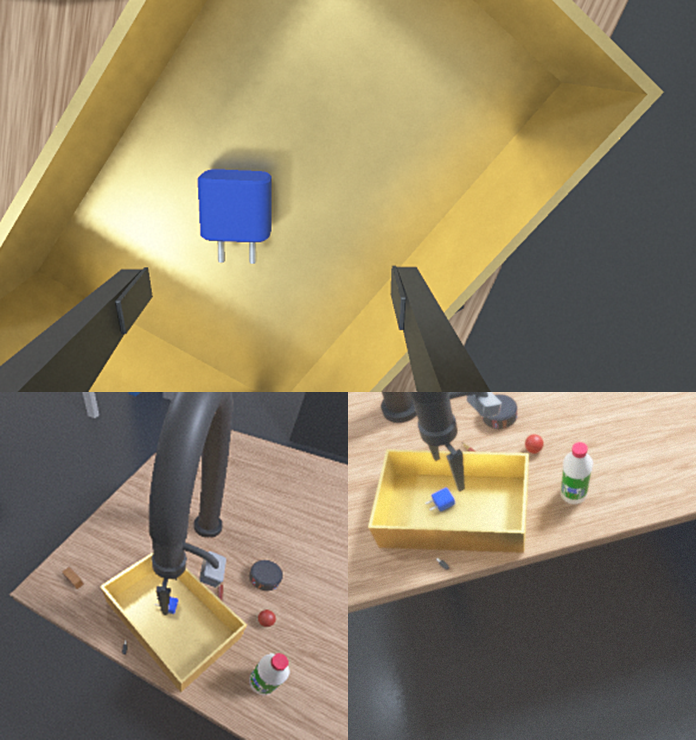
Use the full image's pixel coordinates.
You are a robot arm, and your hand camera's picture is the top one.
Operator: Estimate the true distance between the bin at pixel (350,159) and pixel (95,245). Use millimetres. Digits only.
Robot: 168
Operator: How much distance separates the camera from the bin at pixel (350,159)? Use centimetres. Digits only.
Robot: 26.6
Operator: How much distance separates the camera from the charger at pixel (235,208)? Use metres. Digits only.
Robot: 0.247
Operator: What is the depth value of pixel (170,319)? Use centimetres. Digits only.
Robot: 29.5
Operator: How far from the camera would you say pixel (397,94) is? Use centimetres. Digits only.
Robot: 25.5
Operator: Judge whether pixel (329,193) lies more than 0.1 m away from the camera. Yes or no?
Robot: yes
